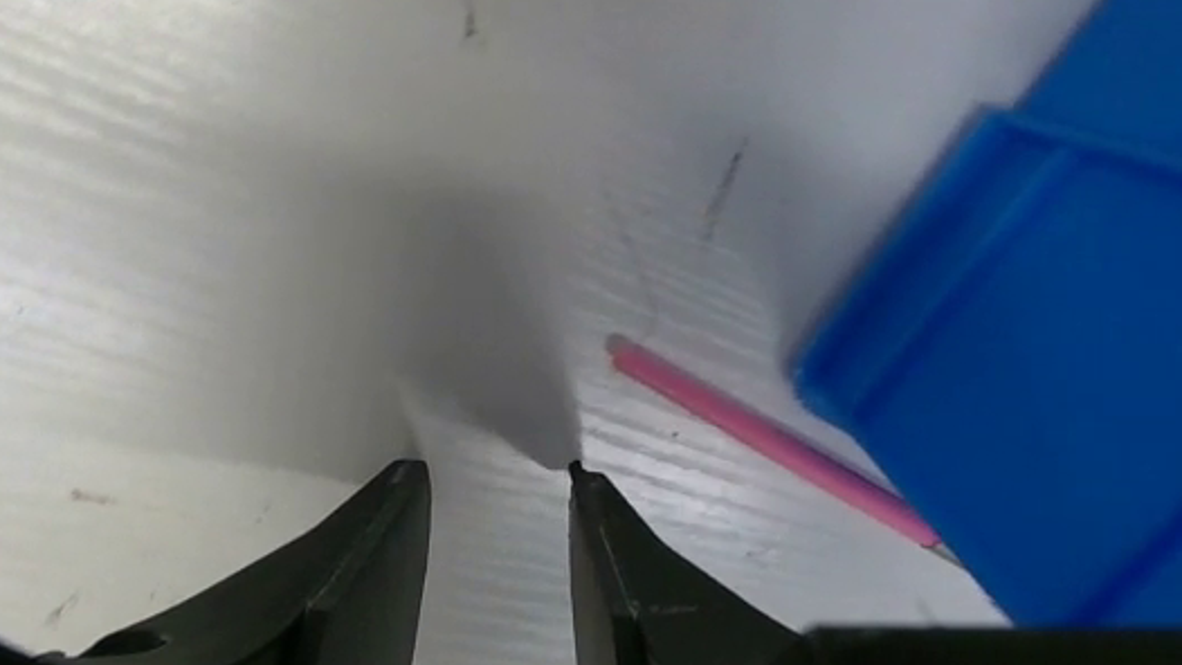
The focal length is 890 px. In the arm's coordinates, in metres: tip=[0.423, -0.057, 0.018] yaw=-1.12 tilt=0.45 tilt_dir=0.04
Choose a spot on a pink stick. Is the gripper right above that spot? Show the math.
Pink stick: at (765, 436)
Spot straight below the gripper: (488, 473)
Gap right in the picture ~ 0.050 m
Gap up in the picture ~ 0.002 m
Picture right, in the arm's axes = (cos(yaw), sin(yaw)) = (cos(-1.12), sin(-1.12)) = (0.436, -0.900)
Picture up, in the arm's axes = (-sin(yaw), cos(yaw)) = (0.900, 0.436)
Move = gap right * picture right + gap up * picture up = 0.050 * (0.436, -0.900) + 0.002 * (0.900, 0.436) = (0.024, -0.044) m
New position = tip + move = (0.423, -0.057) + (0.024, -0.044) = (0.447, -0.101) m
Distance to move = sqrt(0.024**2 + (-0.044)**2) = 0.050 m
Lined up (within 0.02 m)? 0.050 >= 0.02, so no
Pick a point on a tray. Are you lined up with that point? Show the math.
Tray: at (1068, 358)
Spot straight below the gripper: (488, 473)
Gap right in the picture ~ 0.068 m
Gap up in the picture ~ 0.036 m
Picture right, in the arm's axes = (cos(yaw), sin(yaw)) = (cos(-1.12), sin(-1.12)) = (0.436, -0.900)
Picture up, in the arm's axes = (-sin(yaw), cos(yaw)) = (0.900, 0.436)
Move = gap right * picture right + gap up * picture up = 0.068 * (0.436, -0.900) + 0.036 * (0.900, 0.436) = (0.062, -0.046) m
New position = tip + move = (0.423, -0.057) + (0.062, -0.046) = (0.485, -0.103) m
Distance to move = sqrt(0.062**2 + (-0.046)**2) = 0.077 m
Lined up (within 0.02 m)? 0.077 >= 0.02, so no
